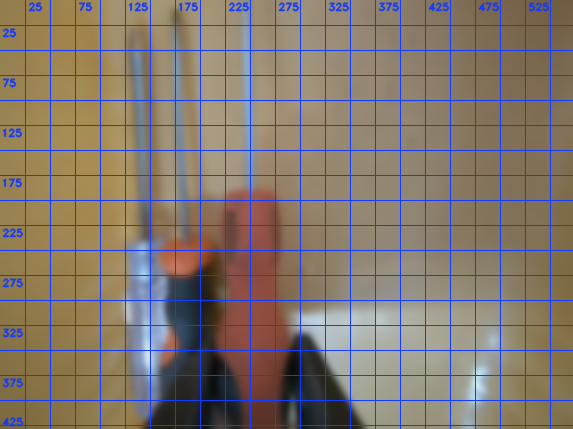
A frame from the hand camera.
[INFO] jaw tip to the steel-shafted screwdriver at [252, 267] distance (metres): 0.035
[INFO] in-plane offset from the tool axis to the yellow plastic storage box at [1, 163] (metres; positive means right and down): -0.063, -0.064
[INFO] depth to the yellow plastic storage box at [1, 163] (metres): 0.067
